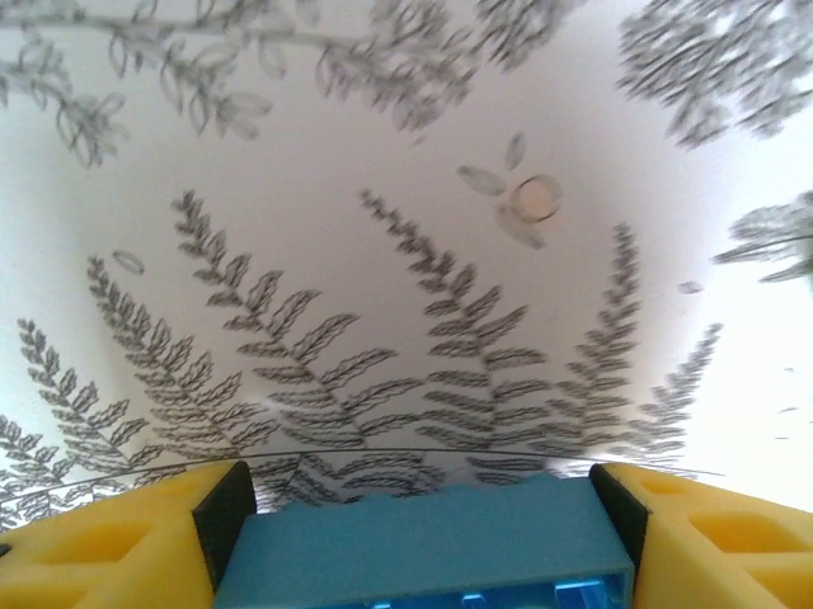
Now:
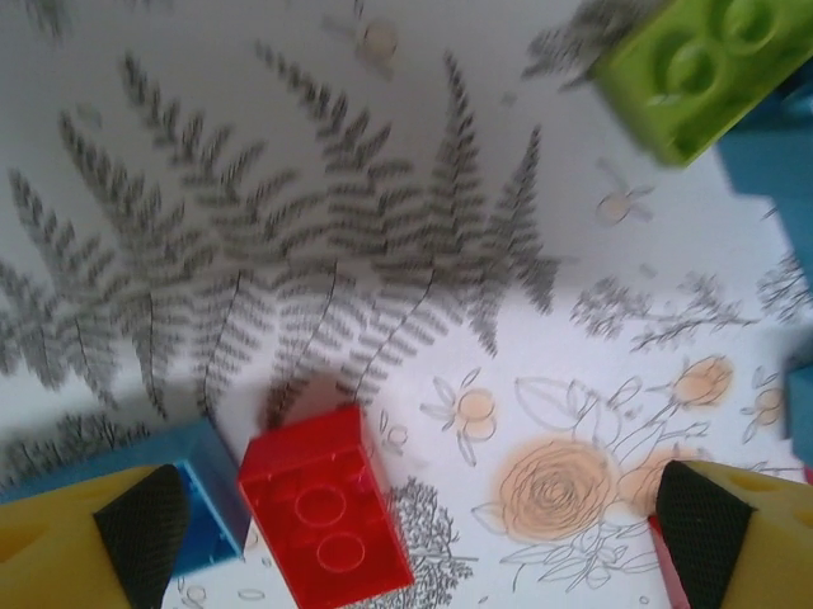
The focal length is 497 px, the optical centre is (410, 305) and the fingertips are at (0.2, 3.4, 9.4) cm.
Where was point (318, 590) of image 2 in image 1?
out of view
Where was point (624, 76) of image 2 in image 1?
out of view
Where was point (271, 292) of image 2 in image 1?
[336, 480]
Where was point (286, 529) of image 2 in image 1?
out of view
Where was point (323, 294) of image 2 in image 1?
[399, 488]
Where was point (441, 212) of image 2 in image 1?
[568, 410]
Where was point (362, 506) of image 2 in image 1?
out of view
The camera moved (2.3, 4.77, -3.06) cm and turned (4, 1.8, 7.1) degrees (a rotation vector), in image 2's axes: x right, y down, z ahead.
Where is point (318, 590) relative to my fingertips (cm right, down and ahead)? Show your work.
Match in image 1: out of view, so can't triangulate
Depth by eye ≈ 13.0 cm
Right of the camera ≈ -2.5 cm
Down from the camera ≈ 7.6 cm
Offset = (right, down, depth) - fingertips = (-2.5, 7.6, 13.0) - (0.2, 3.4, 9.4) = (-2.7, 4.2, 3.6) cm
Would closing now pinch that exact spot? no
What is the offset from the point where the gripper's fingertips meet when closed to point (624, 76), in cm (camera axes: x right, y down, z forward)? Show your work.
Match in image 1: out of view, so can't triangulate
Depth by eye ≈ 11.2 cm
Right of the camera = (x - centre x) × depth / focal length = (624 - 410) × 11.2 / 497 = 4.8 cm
Down from the camera = (y - centre y) × depth / focal length = (76 - 305) × 11.2 / 497 = -5.2 cm
Offset = (right, down, depth) - fingertips = (4.8, -5.2, 11.2) - (0.2, 3.4, 9.4) = (4.6, -8.6, 1.8) cm
Would closing now pinch that exact spot? no
